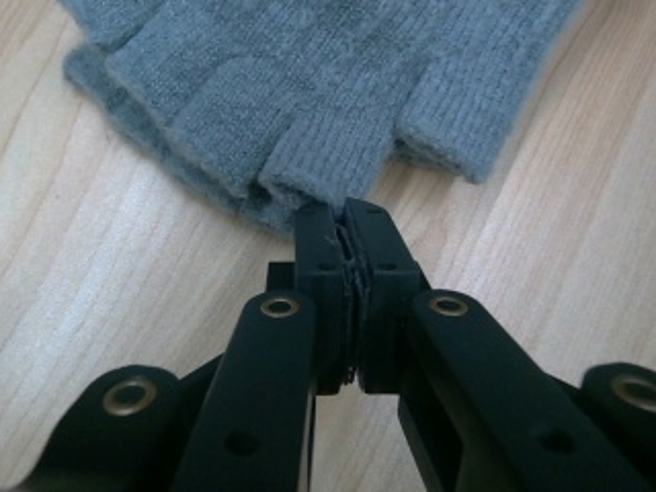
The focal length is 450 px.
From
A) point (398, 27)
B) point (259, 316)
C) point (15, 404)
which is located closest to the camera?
point (259, 316)

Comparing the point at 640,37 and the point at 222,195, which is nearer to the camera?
the point at 222,195

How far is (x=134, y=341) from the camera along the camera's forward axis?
0.116 meters

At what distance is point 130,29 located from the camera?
0.125 meters

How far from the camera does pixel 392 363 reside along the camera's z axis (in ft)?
0.276

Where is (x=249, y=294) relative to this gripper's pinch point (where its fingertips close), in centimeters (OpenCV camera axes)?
(-2.1, 1.8, 1.4)

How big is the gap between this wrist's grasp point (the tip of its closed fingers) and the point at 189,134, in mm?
45

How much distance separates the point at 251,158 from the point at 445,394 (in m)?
0.067

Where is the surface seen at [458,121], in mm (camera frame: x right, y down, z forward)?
(35, -34, 122)

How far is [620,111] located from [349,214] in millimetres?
104

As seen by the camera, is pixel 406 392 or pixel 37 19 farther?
pixel 37 19

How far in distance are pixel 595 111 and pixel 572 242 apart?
0.146 feet

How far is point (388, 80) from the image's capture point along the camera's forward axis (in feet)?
0.414

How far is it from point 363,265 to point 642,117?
0.118m

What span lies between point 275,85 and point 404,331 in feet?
0.259

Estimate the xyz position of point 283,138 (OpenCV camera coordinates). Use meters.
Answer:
(-0.010, -0.025, 0.104)

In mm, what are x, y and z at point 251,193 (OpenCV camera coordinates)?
(-21, -14, 118)

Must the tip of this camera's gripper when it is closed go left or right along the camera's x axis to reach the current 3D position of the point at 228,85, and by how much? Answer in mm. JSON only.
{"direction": "left", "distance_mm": 27}

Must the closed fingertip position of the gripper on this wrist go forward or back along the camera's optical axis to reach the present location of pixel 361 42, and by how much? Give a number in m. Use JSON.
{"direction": "forward", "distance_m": 0.021}

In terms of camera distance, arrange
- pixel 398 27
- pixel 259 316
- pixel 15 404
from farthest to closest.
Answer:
pixel 398 27, pixel 15 404, pixel 259 316

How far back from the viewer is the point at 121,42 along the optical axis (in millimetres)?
125

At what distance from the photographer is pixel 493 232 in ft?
0.430

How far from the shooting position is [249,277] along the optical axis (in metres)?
0.122

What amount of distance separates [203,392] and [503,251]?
9.6 centimetres

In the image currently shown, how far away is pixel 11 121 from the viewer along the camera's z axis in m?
0.126

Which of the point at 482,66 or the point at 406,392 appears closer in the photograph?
the point at 406,392

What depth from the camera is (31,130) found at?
0.415ft
